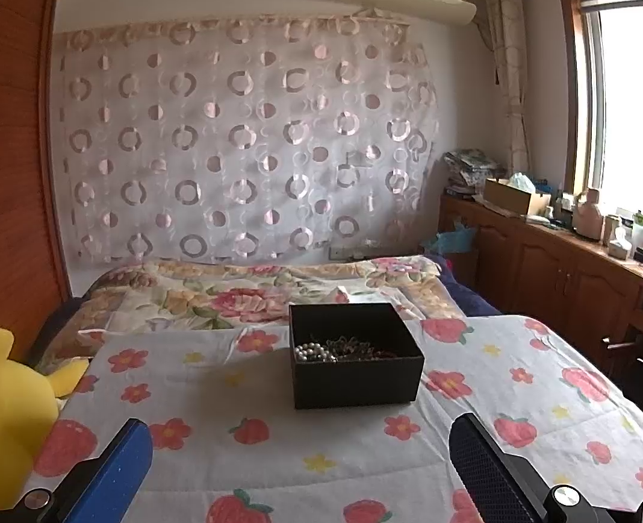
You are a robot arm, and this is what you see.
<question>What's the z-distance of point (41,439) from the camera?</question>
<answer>Its depth is about 0.44 m.</answer>
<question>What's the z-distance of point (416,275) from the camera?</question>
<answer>Its depth is about 1.42 m.</answer>
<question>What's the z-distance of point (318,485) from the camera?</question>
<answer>Its depth is about 0.25 m.</answer>
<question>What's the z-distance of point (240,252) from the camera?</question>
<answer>Its depth is about 2.18 m.</answer>
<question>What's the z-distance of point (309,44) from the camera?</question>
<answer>Its depth is about 1.89 m.</answer>
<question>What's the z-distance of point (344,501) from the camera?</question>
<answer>Its depth is about 0.24 m.</answer>
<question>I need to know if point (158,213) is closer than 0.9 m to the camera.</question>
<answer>No.</answer>
